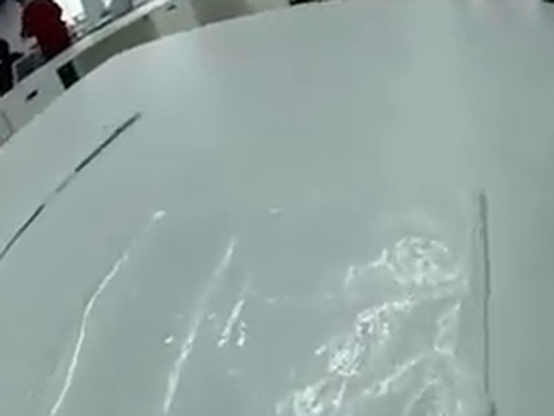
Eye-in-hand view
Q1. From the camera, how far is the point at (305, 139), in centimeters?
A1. ~32 centimeters

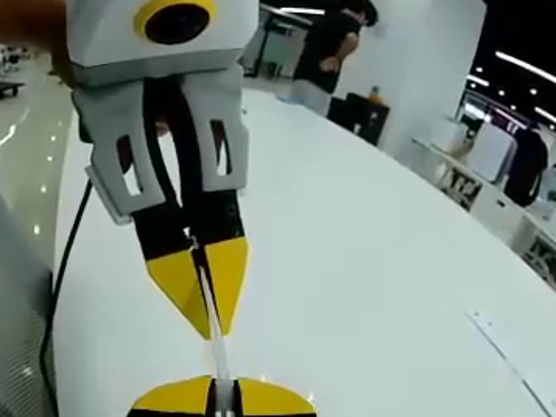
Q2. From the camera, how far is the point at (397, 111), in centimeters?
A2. ~239 centimeters

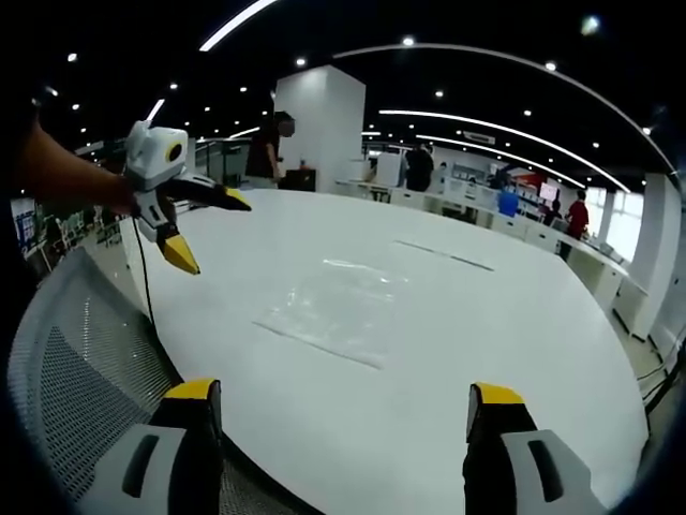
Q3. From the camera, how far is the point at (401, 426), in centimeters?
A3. ~16 centimeters

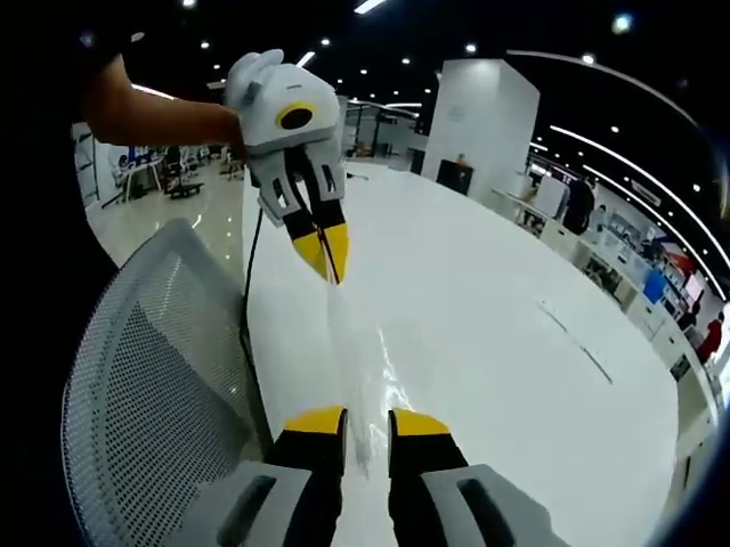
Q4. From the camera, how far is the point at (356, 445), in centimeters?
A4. ~20 centimeters

